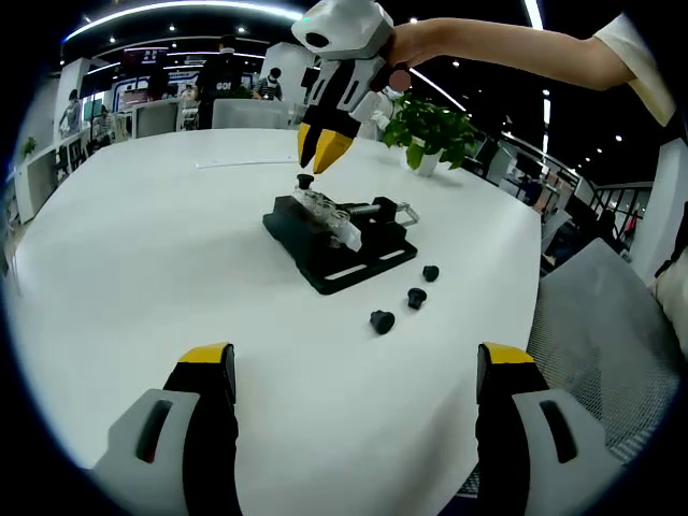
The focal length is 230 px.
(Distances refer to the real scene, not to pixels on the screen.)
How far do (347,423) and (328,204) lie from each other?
0.190m

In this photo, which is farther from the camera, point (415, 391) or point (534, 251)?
point (534, 251)

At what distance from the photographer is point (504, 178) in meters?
3.839

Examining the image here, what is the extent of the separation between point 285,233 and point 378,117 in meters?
1.403

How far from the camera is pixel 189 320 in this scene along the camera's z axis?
0.434ft

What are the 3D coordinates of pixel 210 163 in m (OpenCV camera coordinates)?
(-0.313, -0.188, 0.405)

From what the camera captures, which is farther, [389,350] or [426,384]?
[389,350]

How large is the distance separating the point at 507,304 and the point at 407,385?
0.675 ft

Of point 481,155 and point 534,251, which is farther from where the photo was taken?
point 481,155

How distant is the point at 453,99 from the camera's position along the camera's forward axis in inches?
162.04

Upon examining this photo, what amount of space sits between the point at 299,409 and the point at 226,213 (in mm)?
250

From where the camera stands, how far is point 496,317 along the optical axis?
22.2cm

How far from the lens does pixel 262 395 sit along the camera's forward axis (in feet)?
0.359

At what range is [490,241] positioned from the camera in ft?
1.412

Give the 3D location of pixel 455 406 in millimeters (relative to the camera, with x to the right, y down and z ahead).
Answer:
(76, 117, 125)

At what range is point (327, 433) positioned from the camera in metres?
0.099

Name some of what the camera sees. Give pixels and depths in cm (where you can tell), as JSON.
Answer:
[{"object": "potted plant", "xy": [430, 134], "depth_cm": 66.7}, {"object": "mesh chair", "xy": [602, 355]}, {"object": "dark rubber stopper", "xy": [304, 182], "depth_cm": 23.3}, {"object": "dark vise", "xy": [321, 253], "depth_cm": 20.6}]

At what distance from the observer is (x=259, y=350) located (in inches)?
5.30
